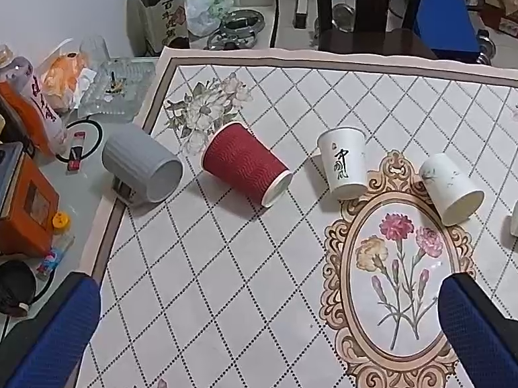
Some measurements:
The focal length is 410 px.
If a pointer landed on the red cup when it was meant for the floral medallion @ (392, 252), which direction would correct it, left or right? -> Right.
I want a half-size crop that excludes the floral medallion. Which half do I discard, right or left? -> Right.
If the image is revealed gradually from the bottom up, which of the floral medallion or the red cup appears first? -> The floral medallion.
